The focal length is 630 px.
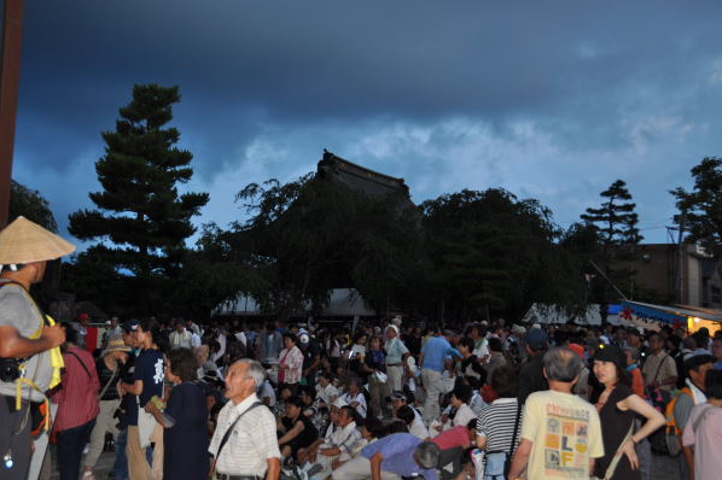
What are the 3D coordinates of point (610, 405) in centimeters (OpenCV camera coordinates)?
(161, 107, 403)

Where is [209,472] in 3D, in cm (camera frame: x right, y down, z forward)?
(-114, 175, 471)

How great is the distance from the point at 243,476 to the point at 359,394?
16.7ft

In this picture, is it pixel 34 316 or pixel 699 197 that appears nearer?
pixel 34 316

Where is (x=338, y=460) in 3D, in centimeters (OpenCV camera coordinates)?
(-25, 247, 702)

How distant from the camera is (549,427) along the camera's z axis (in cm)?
347

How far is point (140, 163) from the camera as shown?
94.3 ft

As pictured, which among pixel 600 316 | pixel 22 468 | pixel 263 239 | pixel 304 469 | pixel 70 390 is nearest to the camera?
pixel 22 468

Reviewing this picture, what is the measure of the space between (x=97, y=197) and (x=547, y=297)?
21.1 m

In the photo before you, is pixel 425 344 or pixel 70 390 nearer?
pixel 70 390

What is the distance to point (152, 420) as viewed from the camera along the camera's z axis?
599cm

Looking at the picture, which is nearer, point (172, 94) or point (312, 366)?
point (312, 366)

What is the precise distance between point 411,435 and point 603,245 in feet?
150

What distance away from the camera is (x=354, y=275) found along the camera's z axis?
24108 mm

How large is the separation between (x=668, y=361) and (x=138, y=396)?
739 centimetres

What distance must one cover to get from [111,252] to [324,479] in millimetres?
24377

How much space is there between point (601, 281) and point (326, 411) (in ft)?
107

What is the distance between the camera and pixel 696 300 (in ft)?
177

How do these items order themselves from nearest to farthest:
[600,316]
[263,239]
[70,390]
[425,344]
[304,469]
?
1. [70,390]
2. [304,469]
3. [425,344]
4. [263,239]
5. [600,316]

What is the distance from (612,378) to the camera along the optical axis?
4.12 meters

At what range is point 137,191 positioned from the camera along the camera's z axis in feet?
95.7

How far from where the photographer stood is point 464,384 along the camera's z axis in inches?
292

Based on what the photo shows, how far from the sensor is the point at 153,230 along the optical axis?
96.0 ft
